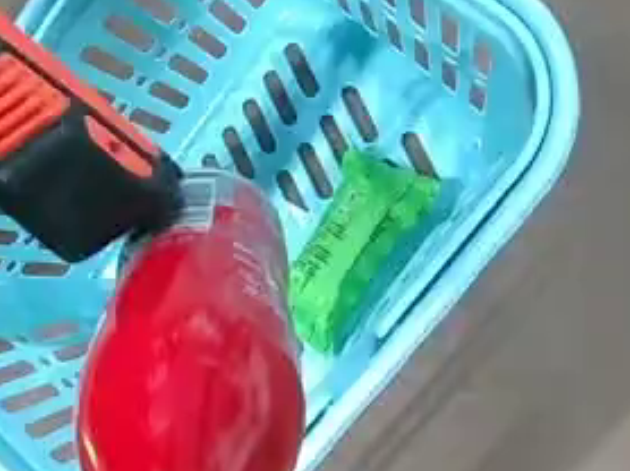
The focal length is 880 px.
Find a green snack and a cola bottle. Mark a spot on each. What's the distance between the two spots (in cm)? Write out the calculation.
Green snack: pixel (354, 243), depth ≈ 50.4 cm
Cola bottle: pixel (184, 374), depth ≈ 16.3 cm
Difference in the image plane ≈ 8.7 cm
Depth difference = 50.4 − 16.3 = 34.1 cm
Total distance = √(difference in the image plane² + depth difference²) = √(8.7² + 34.1²) = 35.2 cm
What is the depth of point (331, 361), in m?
0.529
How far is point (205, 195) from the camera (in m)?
0.237
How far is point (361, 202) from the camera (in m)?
0.505
